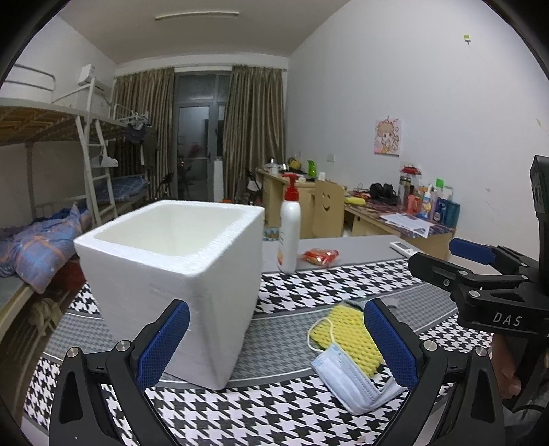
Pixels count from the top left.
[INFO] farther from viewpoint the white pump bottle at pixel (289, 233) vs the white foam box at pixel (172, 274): The white pump bottle
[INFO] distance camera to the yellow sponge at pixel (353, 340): 22 centimetres
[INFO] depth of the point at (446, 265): 11 centimetres
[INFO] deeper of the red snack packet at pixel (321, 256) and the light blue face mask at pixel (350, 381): The red snack packet
